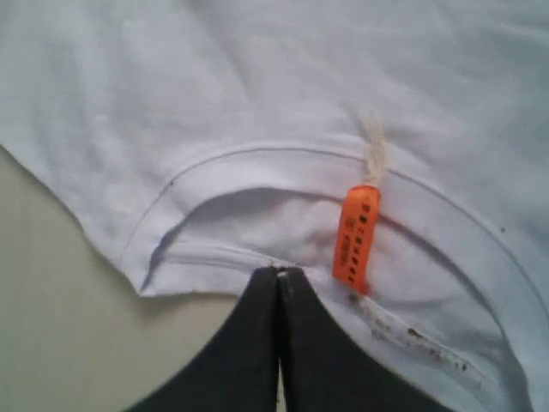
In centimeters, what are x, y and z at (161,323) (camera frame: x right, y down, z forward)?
(-5.9, 7.2, 22.5)

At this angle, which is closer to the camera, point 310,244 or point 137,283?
point 310,244

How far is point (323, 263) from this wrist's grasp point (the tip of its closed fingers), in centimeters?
7.2

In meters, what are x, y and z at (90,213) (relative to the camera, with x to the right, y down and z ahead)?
(-0.098, 0.014, 0.229)

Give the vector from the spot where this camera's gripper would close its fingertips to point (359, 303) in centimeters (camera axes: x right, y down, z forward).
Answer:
(3.6, 1.8, 6.4)

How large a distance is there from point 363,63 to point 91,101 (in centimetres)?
13.7

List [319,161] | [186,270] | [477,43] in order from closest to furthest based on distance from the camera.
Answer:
[477,43]
[319,161]
[186,270]

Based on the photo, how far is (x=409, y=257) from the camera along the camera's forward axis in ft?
0.573

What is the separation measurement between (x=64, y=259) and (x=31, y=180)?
0.158ft

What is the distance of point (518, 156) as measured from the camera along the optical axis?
15.6 centimetres

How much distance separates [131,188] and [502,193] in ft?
0.553

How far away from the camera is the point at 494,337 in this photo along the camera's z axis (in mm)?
169

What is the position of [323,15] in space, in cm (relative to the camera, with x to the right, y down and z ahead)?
(2.0, -6.8, 17.0)

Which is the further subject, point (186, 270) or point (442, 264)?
point (186, 270)

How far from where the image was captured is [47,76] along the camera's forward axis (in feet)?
0.734

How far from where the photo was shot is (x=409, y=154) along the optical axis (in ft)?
0.553

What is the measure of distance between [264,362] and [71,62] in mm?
199

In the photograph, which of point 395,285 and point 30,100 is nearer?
point 395,285

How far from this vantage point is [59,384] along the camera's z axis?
0.258m

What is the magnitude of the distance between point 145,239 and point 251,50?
4.31 inches

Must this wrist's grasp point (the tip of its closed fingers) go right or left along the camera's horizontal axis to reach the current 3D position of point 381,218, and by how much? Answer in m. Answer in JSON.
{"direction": "right", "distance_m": 0.043}

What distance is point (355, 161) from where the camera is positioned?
176 millimetres

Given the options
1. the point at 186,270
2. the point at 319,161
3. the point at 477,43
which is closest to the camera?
the point at 477,43

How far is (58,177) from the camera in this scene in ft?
0.763

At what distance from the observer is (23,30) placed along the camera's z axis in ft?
0.734

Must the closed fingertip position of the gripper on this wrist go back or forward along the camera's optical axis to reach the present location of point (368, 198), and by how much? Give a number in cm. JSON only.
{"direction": "forward", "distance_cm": 3.8}
